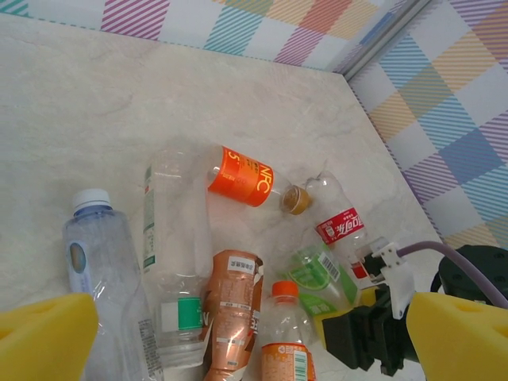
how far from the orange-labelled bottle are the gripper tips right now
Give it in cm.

roughly 28 centimeters

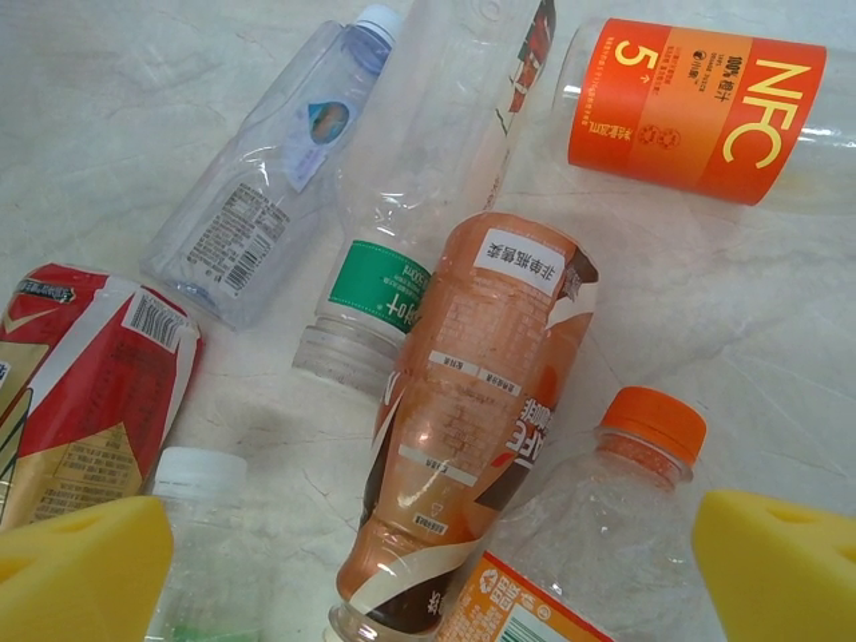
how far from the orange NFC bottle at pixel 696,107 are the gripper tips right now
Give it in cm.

roughly 17 centimeters

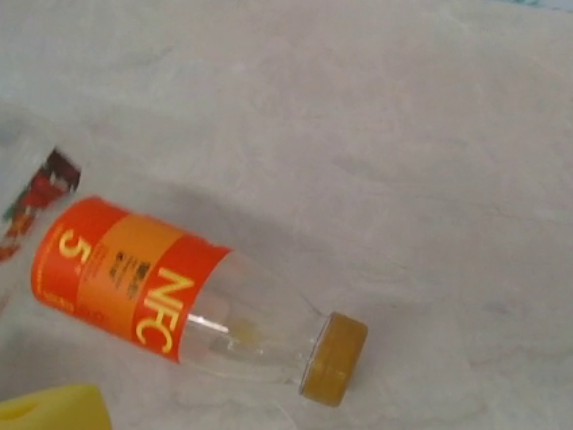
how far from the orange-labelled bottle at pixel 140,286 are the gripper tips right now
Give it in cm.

roughly 16 centimeters

